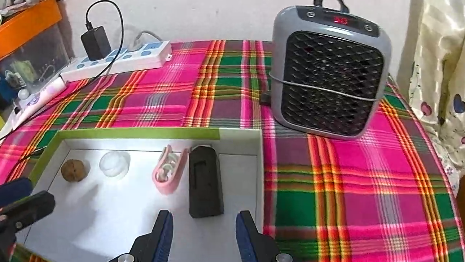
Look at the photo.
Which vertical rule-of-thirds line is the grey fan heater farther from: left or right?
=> left
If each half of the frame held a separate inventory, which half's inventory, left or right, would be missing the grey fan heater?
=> left
